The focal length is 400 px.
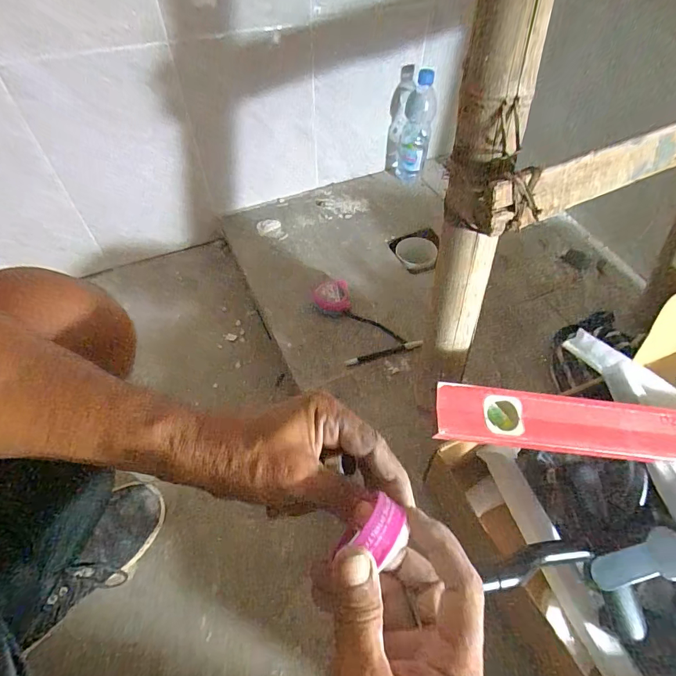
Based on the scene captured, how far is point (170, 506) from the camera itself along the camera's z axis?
2.008 ft

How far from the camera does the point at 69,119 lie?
678 mm

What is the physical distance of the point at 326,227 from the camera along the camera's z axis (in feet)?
2.929

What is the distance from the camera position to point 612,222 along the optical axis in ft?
2.977

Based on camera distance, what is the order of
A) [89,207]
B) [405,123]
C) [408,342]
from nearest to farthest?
[408,342], [89,207], [405,123]

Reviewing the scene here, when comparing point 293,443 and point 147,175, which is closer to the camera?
point 293,443

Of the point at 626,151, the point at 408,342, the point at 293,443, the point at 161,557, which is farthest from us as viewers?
the point at 408,342

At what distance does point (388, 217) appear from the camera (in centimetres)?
91.1

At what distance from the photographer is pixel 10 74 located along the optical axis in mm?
604

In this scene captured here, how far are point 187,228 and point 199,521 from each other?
612 mm

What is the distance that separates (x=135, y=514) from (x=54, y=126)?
643 mm

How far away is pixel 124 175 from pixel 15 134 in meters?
0.168

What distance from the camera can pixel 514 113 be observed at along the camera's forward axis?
389mm

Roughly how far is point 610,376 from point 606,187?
0.788ft

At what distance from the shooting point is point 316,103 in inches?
31.49

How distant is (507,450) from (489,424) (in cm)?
11.0

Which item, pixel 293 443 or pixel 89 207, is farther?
pixel 89 207

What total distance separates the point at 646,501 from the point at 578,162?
1.270ft

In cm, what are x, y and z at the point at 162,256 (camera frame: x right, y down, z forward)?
(-39.5, -18.2, 90.6)

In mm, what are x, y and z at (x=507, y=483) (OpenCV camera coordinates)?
(217, 185, 514)

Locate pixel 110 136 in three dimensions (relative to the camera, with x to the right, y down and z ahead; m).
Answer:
(-0.413, -0.365, 0.732)

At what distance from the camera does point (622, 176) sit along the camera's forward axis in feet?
1.419
